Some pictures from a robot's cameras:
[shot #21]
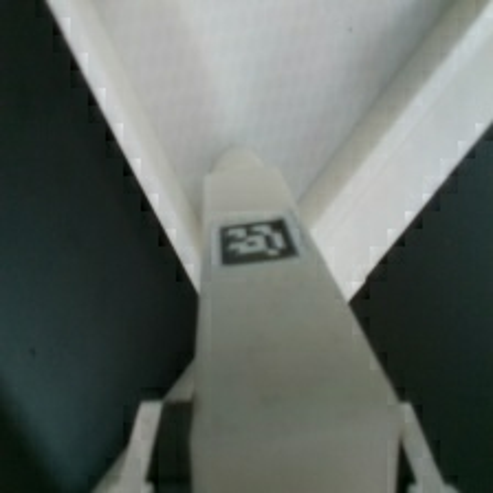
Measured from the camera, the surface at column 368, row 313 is 0.200 m away.
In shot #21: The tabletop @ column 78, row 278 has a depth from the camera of 0.180 m.
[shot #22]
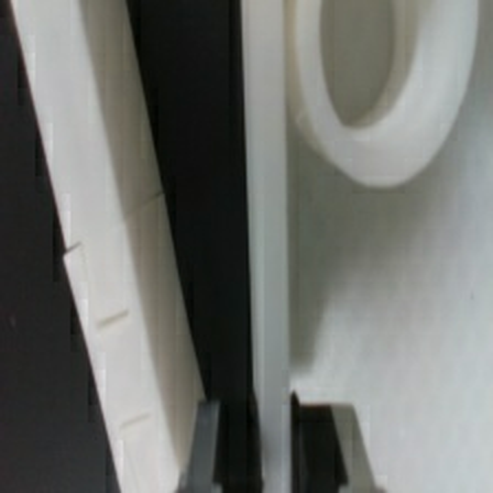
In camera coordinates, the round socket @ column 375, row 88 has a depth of 0.090 m.
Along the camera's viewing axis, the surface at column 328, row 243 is 0.097 m out.
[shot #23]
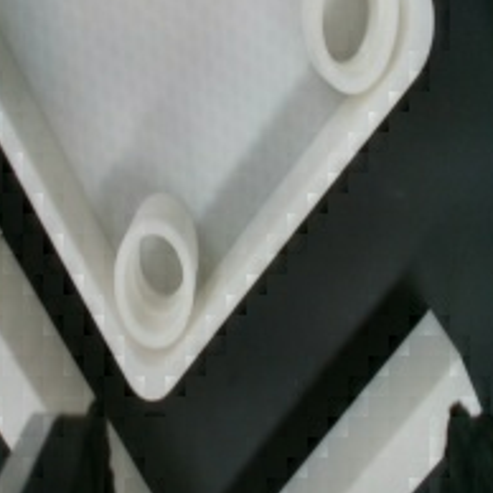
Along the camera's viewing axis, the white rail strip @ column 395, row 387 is 0.198 m out.
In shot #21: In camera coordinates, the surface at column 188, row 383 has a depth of 0.189 m.
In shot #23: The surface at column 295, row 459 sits 0.219 m from the camera.
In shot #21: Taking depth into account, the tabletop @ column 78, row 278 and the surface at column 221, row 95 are 0.091 m apart.
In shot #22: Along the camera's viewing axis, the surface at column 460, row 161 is 0.091 m out.
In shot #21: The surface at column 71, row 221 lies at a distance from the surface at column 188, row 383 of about 0.076 m.
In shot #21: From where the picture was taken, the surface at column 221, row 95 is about 0.168 m away.
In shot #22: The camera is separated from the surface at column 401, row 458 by 0.103 m.
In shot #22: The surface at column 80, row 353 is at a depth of 0.149 m.
